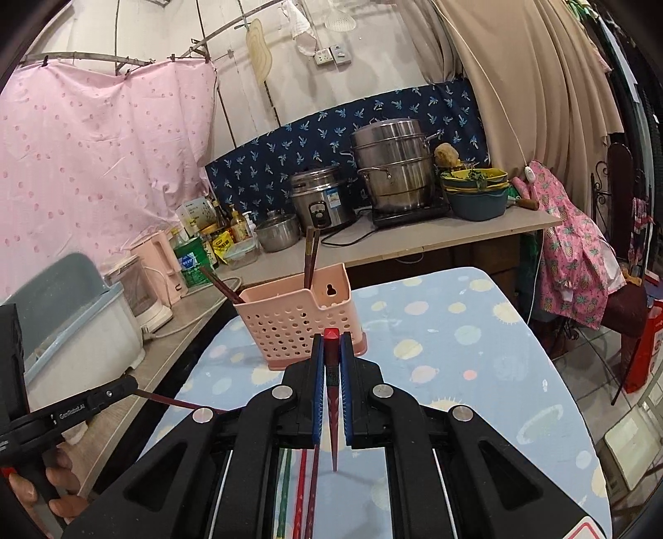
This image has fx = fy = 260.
Between pixel x=201, y=198 and pixel x=337, y=224, the one more in the foreground is pixel x=337, y=224.
Out of pixel x=344, y=231 and pixel x=209, y=170, the one further from the camera is pixel x=209, y=170.
Pixel x=310, y=133 sits 42.9 in from the camera.
Looking through the camera, pixel x=199, y=232 is about 41.1 in away.
The depth of pixel x=214, y=202 is 45.3 in.
Straight-line distance, pixel x=344, y=231 to pixel x=201, y=198: 33.4 in.
